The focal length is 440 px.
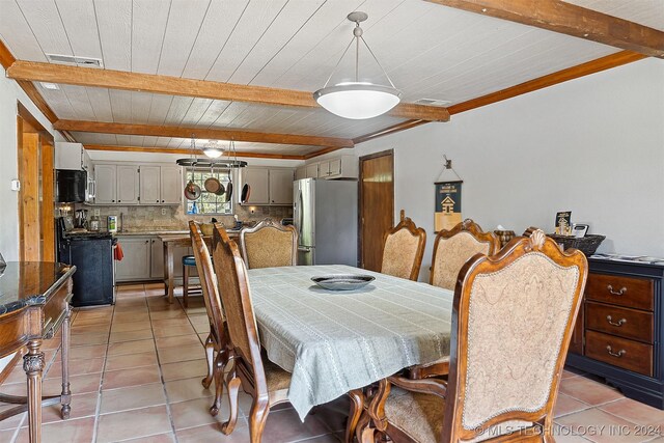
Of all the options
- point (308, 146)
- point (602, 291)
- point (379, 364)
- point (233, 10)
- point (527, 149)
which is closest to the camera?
point (379, 364)

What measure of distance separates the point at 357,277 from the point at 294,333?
113cm

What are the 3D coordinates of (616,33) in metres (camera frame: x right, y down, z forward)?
(1.59, -1.05, 2.46)

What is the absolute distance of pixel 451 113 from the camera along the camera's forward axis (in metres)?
4.71

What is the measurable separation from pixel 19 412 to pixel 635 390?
344 cm

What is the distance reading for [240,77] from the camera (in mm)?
3592

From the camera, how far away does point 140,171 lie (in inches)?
293

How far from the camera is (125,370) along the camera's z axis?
3121 mm

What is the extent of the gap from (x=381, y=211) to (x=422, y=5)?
3906 millimetres

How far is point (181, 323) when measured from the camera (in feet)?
14.7

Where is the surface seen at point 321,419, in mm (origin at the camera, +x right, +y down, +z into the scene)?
(-59, 1078, 2391)

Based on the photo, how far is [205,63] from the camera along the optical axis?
3252 mm

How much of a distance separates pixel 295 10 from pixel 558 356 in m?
2.11

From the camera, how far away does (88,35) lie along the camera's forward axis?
271 cm

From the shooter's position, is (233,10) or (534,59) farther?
(534,59)

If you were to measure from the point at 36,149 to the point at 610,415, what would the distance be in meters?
5.61

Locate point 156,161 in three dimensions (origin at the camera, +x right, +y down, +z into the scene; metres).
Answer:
(-3.08, -1.05, 7.70)

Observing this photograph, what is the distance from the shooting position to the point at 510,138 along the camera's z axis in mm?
3998

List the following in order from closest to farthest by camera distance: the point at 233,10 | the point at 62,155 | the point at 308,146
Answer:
the point at 233,10, the point at 62,155, the point at 308,146

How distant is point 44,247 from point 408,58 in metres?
4.32

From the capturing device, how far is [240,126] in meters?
5.66

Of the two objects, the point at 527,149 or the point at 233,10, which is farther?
the point at 527,149

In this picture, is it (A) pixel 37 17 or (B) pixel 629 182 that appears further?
(B) pixel 629 182
